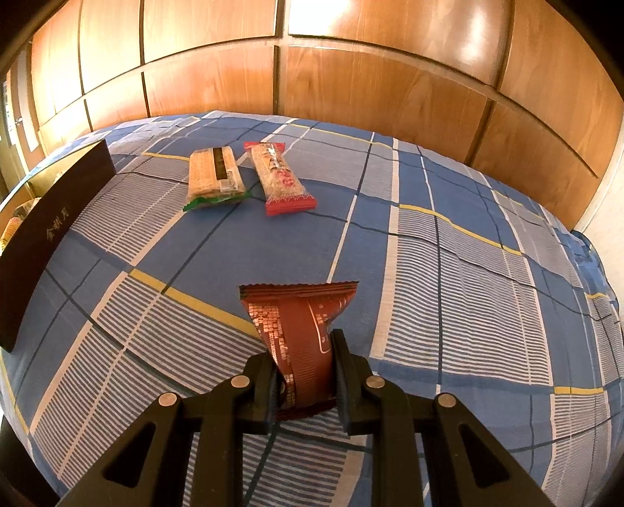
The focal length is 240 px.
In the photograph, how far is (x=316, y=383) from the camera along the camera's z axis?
0.087 m

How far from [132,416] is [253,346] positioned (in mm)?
80

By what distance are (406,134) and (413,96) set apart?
0.077m

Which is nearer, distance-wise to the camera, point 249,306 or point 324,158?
point 249,306

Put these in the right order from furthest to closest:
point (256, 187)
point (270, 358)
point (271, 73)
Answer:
point (271, 73) > point (256, 187) > point (270, 358)

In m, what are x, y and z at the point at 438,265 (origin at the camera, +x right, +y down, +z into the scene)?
(0.102, -0.005, 0.167)

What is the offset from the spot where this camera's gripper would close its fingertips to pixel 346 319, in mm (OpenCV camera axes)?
(21, -10, 4)

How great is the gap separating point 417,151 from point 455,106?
0.133m

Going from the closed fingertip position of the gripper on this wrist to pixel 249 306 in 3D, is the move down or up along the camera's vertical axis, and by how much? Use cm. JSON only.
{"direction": "up", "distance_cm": 2.2}

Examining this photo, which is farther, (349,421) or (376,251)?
(376,251)

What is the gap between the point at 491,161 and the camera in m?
0.323

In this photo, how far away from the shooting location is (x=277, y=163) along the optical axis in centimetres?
19.3

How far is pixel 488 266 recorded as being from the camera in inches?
6.83

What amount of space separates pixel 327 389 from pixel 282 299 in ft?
0.138

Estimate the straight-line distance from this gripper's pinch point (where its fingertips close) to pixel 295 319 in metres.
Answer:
0.038

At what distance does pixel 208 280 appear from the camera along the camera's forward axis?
0.141m

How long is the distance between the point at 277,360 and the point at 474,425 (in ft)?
0.245

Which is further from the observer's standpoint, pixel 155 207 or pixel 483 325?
pixel 155 207

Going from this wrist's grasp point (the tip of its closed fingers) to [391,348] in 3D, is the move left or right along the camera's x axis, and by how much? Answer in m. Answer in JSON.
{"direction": "right", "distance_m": 0.045}

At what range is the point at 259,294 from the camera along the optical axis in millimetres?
100

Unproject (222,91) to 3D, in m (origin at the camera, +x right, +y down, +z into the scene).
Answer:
(-0.178, -0.380, 0.372)

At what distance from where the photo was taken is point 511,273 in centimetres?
17.1

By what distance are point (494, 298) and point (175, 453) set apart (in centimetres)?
22.1

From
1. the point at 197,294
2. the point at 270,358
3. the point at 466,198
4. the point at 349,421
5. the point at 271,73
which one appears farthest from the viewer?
the point at 271,73

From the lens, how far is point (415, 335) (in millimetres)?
129

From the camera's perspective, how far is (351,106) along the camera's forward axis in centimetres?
35.1

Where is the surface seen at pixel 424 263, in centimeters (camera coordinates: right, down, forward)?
(8.9, -0.6, 16.6)
